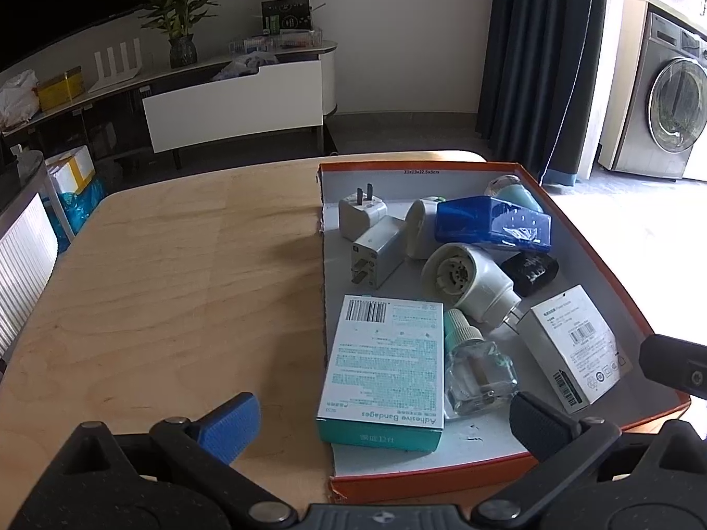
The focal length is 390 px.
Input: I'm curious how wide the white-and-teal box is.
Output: 6.9 cm
